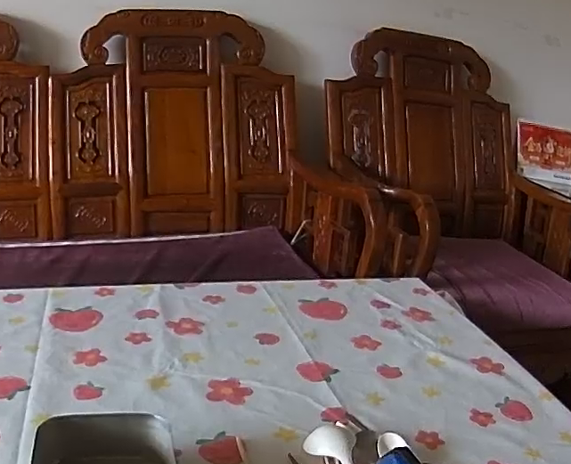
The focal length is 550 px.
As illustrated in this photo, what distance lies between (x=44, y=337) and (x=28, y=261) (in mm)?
630

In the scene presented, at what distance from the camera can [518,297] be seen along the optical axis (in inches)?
48.35

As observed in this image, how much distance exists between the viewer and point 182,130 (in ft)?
4.93

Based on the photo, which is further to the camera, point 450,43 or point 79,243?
point 450,43

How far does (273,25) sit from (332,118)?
330mm

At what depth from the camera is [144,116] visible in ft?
4.83

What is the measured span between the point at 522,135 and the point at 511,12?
0.45 m

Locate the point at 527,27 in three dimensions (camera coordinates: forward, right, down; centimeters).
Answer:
(182.4, 94.2, -77.4)

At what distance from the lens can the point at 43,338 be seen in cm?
67.7

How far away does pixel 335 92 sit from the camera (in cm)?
163.2

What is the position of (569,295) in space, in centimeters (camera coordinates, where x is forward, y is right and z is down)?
(130.6, 76.1, 13.7)

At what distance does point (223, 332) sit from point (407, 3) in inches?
54.53

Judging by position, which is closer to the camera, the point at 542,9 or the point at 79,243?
the point at 79,243

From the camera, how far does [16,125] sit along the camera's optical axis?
4.492 ft

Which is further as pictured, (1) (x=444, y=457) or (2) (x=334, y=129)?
(2) (x=334, y=129)

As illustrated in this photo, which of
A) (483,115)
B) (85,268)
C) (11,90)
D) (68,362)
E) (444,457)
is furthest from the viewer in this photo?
(483,115)

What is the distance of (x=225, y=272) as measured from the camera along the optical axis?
49.47 inches

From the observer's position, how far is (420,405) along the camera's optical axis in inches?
24.73

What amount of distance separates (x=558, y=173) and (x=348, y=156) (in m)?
0.85

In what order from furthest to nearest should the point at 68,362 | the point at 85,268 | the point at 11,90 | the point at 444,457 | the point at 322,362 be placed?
the point at 11,90, the point at 85,268, the point at 322,362, the point at 68,362, the point at 444,457

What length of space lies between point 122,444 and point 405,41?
1.54 meters

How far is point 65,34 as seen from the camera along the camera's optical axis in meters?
1.41

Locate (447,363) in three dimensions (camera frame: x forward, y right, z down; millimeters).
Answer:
(736, 234, 176)
